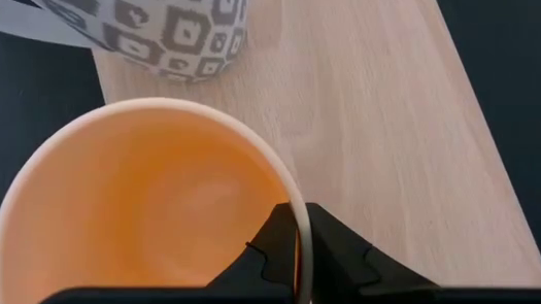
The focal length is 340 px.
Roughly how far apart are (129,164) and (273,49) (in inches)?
3.77

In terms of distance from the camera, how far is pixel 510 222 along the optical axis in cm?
16.9

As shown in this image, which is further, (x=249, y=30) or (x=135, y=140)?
(x=249, y=30)

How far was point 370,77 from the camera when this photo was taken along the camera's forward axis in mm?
175

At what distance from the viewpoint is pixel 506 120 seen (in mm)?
213

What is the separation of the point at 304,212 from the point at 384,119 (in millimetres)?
106

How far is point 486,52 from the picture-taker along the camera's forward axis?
21.6 cm

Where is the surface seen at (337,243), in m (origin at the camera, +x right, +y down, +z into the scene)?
(0.015, 0.021, 0.075)

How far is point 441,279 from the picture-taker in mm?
166

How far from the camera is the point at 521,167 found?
8.24 inches

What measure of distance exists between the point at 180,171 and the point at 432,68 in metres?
0.14

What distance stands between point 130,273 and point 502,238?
0.18 metres

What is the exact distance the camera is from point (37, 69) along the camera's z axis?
0.22 m

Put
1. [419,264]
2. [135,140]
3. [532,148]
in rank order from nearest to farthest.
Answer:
[135,140]
[419,264]
[532,148]

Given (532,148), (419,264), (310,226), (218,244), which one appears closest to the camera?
(310,226)

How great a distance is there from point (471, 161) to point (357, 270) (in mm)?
140

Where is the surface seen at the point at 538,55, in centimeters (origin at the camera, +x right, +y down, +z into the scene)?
(17.4, -6.3, 21.9)

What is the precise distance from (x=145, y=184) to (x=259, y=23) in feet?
0.33

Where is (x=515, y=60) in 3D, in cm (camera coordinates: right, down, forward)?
(15.8, -5.9, 21.8)

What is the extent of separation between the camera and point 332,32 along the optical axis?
176 millimetres

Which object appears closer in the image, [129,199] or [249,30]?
[129,199]

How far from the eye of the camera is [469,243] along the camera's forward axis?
0.17 m

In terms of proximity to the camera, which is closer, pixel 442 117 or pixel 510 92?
pixel 442 117
